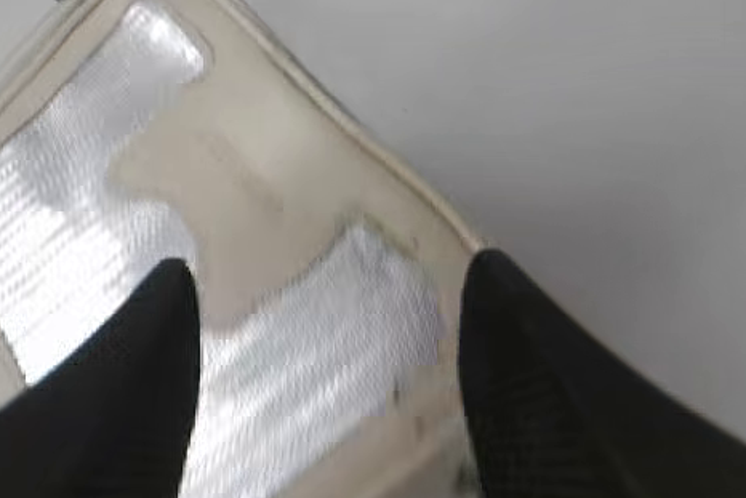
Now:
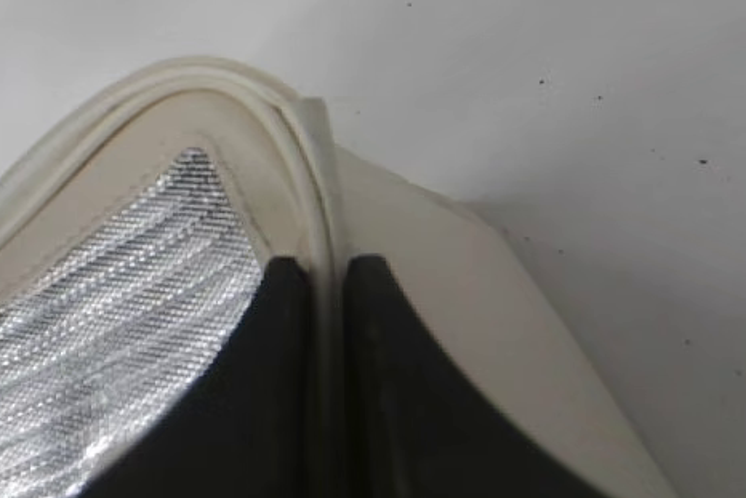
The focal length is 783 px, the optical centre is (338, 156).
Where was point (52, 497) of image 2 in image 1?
[20, 197]
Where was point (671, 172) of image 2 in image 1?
[396, 82]
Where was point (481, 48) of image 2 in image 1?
[279, 29]
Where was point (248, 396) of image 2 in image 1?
on the gripper
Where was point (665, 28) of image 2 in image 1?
[387, 7]
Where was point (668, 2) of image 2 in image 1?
out of view
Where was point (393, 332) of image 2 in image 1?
on the gripper
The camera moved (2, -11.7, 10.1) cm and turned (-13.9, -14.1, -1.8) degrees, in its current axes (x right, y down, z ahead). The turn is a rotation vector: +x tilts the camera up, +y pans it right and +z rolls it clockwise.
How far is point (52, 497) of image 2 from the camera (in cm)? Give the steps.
In image 1: (20, 197)
Lens distortion: small
Without the rotation = (20, 197) rotated by (13.9, 14.1, 1.8) degrees = (227, 1)
Disparity in y = 1 - 497 = -496 px
Pixels from centre = 1 - 156 = -155 px
Depth = (focal length * move down - pixels from centre * move ahead) / disparity = (783 * (-11.7) - (-155) * 10.1) / (-496) = (-9161.1 - (-1565.5)) / (-496) = -7595.6 / (-496) = 15.3 cm
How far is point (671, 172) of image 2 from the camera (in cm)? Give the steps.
In image 1: (396, 82)
Lens distortion: small
Without the rotation = (396, 82) rotated by (13.9, 14.1, 1.8) degrees = (614, -123)
Disparity in y = -123 - 172 = -295 px
Pixels from centre = -123 - 156 = -279 px
Depth = (focal length * move down - pixels from centre * move ahead) / disparity = (783 * (-11.7) - (-279) * 10.1) / (-295) = (-9161.1 - (-2817.9)) / (-295) = -6343.2 / (-295) = 21.5 cm
